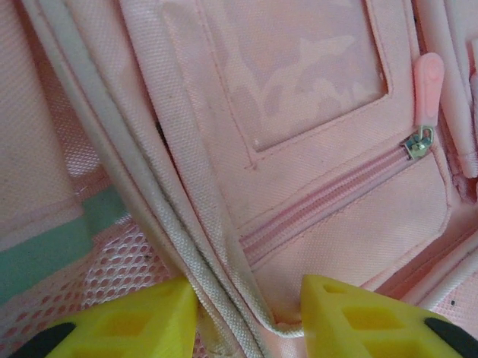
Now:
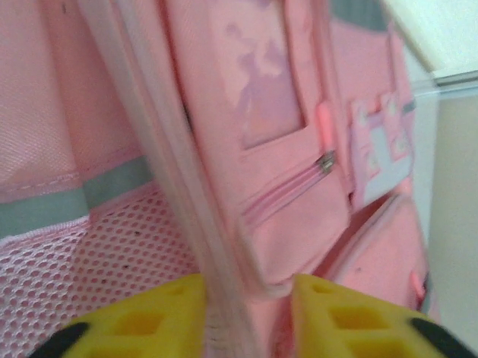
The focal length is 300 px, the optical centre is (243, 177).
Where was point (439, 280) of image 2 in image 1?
out of view
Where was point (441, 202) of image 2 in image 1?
out of view
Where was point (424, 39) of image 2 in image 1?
out of view
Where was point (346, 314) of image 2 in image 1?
on the gripper
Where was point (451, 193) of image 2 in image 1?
out of view
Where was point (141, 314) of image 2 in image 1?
on the gripper
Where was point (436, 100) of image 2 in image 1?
out of view
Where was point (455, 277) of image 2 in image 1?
out of view
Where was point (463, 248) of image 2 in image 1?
out of view
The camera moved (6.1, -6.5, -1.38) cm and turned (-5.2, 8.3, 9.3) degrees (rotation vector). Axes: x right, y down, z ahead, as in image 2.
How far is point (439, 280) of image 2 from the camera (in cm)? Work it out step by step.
Match in image 1: out of view, so can't triangulate
Depth by eye ≈ 63.3 cm
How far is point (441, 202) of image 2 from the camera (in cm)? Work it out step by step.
Match in image 1: out of view, so can't triangulate
Depth by eye ≈ 64.9 cm
